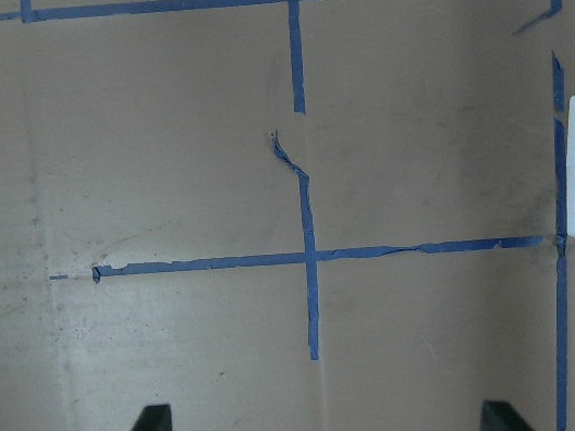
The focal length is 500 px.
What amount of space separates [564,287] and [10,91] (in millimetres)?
552

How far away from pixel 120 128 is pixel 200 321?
19.6 cm

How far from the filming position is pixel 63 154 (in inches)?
18.52

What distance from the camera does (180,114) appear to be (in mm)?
467

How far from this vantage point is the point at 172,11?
1.508 ft

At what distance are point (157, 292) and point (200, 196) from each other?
0.10m

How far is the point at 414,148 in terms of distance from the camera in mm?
469

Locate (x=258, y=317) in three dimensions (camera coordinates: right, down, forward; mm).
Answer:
(-28, 98, 482)

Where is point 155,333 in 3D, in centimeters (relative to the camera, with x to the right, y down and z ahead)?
(-12.8, 11.4, 48.4)

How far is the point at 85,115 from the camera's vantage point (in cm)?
46.7

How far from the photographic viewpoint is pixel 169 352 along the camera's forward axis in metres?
0.49

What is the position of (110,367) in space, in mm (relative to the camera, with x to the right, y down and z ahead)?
(-172, 148, 487)

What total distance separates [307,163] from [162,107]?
143 mm

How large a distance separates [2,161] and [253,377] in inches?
12.30

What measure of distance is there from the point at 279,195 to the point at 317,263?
0.07m

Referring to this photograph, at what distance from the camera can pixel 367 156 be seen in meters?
0.47

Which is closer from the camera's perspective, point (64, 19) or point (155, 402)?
point (64, 19)

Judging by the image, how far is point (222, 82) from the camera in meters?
0.47

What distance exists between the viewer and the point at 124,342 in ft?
1.59

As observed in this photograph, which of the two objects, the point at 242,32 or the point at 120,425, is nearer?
the point at 242,32
